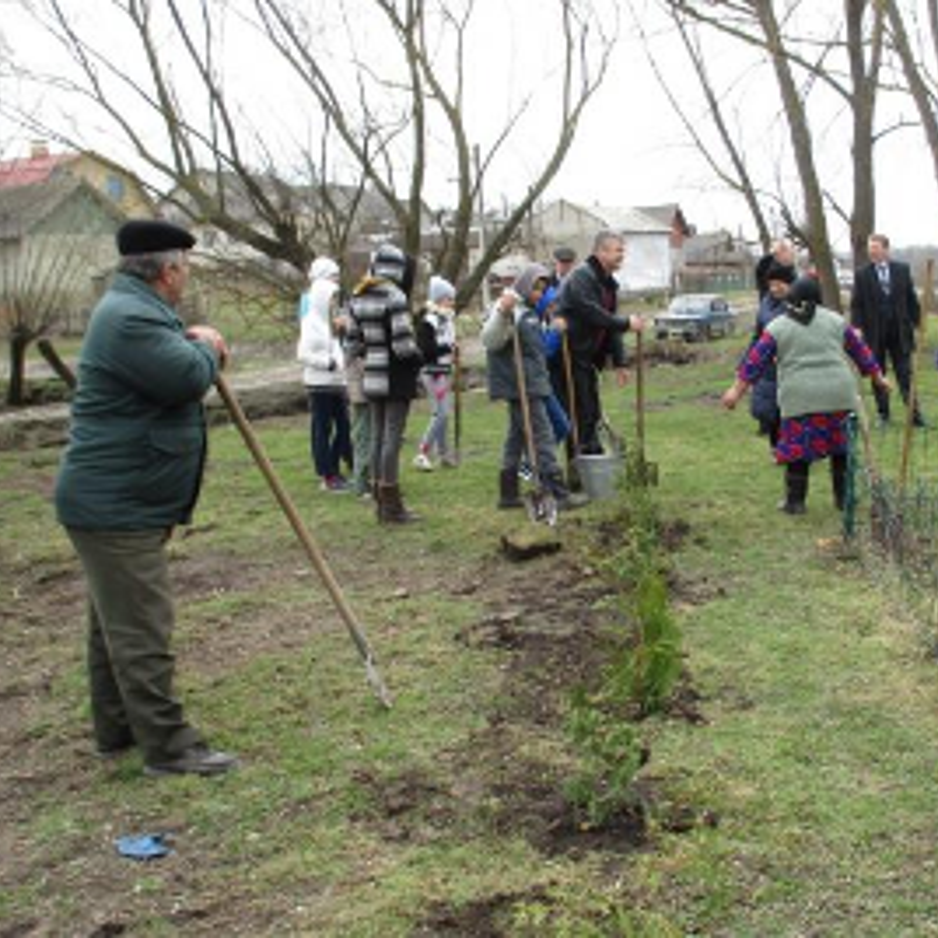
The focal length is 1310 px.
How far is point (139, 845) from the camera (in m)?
4.023
